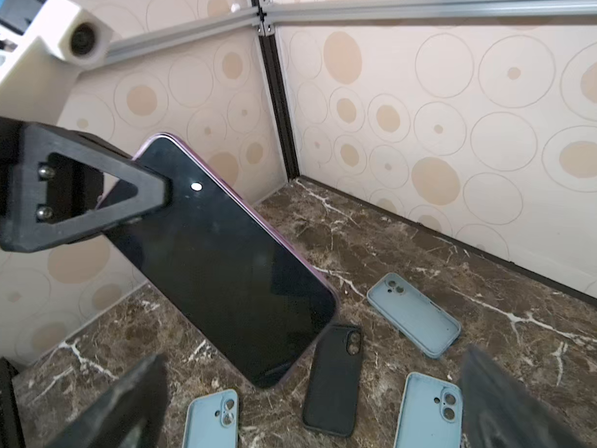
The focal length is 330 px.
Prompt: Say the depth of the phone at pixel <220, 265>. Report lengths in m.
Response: 0.190 metres

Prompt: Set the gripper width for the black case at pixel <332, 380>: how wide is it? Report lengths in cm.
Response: 7.4 centimetres

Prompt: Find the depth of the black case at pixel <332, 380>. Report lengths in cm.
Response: 48.4 centimetres

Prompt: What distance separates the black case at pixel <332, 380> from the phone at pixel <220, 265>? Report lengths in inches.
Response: 15.0 inches

